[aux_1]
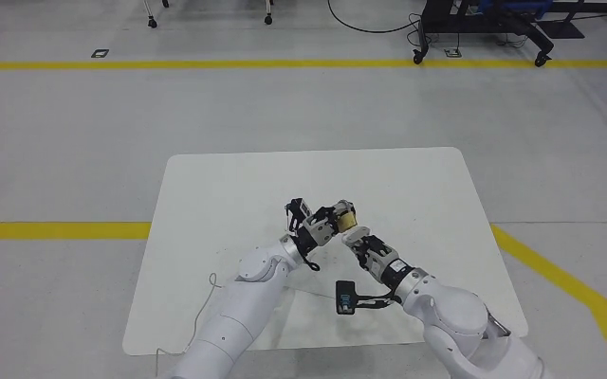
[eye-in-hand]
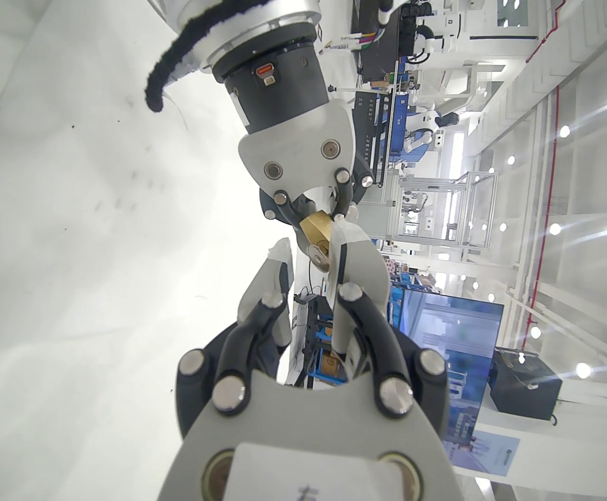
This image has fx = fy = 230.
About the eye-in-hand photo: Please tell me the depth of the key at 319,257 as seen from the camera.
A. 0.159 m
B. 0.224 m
A
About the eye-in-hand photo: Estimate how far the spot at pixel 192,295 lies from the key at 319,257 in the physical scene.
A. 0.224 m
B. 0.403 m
A
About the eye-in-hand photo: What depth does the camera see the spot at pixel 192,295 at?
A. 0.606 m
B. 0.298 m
B
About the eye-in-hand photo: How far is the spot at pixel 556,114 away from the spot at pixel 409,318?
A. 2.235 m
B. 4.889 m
B
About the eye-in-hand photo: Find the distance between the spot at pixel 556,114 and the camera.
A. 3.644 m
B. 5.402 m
A
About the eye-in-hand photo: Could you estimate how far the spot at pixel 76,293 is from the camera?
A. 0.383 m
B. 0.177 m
B
